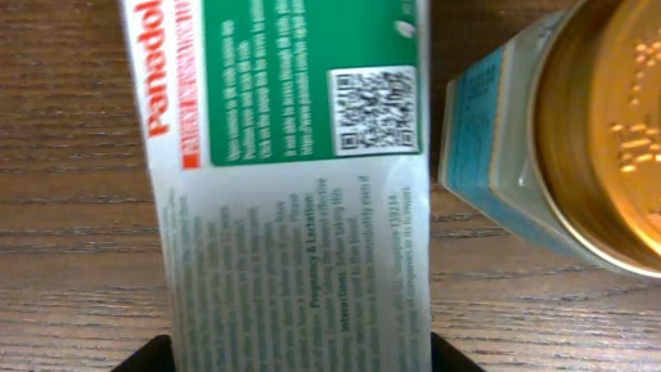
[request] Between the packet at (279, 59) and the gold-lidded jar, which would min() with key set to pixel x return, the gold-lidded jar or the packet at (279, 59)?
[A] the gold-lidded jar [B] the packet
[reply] B
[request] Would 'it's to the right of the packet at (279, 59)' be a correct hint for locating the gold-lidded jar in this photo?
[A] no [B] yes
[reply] B
